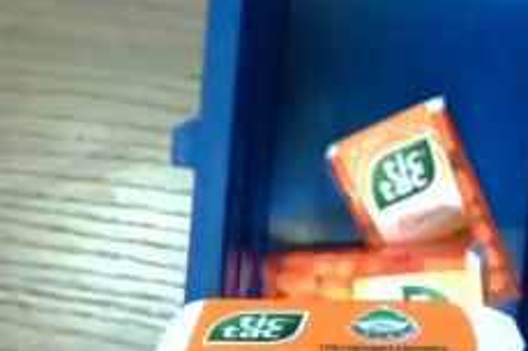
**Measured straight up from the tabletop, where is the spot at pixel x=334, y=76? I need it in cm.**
Its height is 0.0 centimetres.

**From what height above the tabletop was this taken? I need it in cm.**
It's 23.6 centimetres up.

